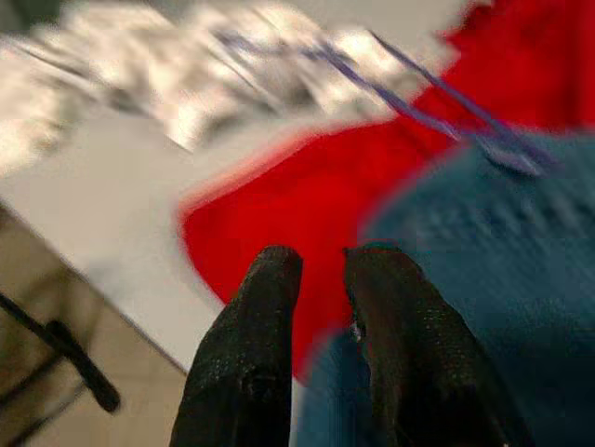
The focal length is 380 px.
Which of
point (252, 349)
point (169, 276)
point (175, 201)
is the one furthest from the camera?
point (175, 201)

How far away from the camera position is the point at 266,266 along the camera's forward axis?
0.283ft

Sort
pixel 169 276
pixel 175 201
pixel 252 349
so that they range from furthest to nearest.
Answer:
pixel 175 201 > pixel 169 276 > pixel 252 349

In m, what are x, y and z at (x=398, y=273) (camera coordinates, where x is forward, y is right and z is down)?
(0.079, 0.021, 0.012)

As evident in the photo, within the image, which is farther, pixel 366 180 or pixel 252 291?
pixel 366 180

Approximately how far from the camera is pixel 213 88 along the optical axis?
32.9 centimetres

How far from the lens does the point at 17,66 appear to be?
44.1cm

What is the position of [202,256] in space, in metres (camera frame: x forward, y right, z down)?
(0.228, -0.057, 0.024)

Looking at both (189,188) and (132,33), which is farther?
(132,33)

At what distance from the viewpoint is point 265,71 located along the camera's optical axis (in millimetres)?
317

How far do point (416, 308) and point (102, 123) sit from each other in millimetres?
413

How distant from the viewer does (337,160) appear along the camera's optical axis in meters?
0.277

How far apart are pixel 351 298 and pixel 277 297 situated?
2.9 centimetres

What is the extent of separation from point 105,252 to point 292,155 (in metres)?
0.148

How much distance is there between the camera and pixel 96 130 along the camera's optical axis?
384 millimetres

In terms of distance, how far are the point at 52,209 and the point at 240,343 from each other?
293 mm

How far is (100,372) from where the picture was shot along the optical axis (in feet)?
3.289

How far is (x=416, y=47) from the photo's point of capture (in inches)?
16.02

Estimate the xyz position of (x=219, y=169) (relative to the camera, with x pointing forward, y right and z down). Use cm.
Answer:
(29.5, -6.0, -3.8)

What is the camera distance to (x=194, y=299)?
208 millimetres

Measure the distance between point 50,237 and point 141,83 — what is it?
19.5cm

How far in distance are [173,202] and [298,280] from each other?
0.199 metres

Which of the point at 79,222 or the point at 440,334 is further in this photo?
the point at 79,222
